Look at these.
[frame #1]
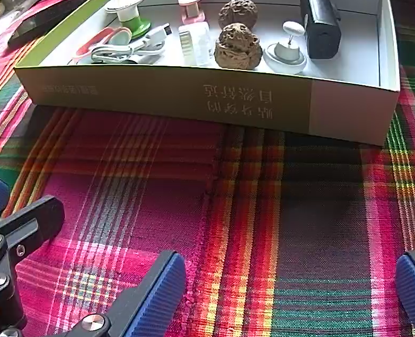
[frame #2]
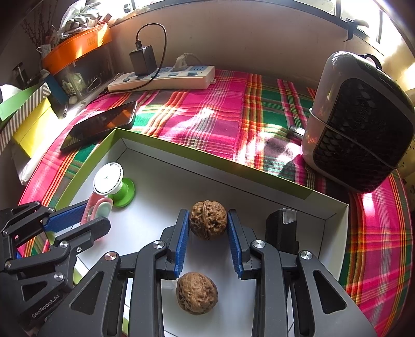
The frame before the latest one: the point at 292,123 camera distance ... 15.0 centimeters.
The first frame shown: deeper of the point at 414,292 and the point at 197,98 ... The point at 197,98.
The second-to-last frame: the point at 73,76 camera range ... 18.0 centimeters.
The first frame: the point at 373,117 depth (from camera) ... 12.8 centimeters.
